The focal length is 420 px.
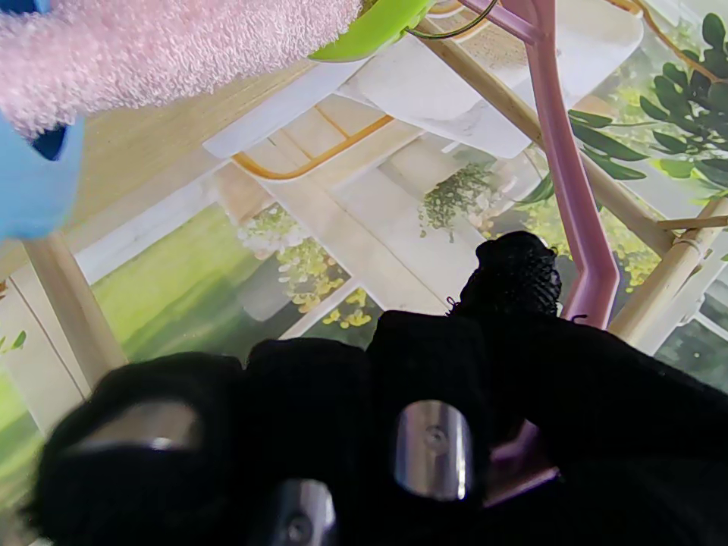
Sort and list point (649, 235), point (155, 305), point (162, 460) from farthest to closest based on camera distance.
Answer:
point (155, 305) > point (649, 235) > point (162, 460)

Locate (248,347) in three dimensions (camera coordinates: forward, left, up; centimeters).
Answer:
(40.9, 11.1, -7.2)

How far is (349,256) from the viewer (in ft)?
1.42

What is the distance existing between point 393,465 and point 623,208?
26.2cm

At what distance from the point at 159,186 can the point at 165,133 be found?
3.30 inches

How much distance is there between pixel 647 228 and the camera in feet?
0.80

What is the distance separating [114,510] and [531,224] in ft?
1.48

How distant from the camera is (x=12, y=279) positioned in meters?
0.44

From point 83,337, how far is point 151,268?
0.32m

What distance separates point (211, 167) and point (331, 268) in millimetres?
192

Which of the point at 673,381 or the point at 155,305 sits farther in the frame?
the point at 155,305

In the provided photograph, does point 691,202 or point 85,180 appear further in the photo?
point 691,202

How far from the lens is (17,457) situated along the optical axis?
0.39 meters

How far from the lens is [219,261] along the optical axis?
1.465 feet

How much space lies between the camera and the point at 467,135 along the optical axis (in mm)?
498

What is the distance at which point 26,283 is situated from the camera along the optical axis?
1.467ft

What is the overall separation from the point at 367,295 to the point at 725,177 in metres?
0.45

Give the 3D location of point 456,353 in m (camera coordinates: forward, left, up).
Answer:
(0.066, -0.015, -0.013)

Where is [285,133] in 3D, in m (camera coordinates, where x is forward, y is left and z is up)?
(0.509, 0.093, 0.169)

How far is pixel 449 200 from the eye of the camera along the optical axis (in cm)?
45.7

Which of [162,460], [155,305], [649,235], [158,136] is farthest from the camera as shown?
[155,305]

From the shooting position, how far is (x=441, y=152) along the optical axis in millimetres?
488
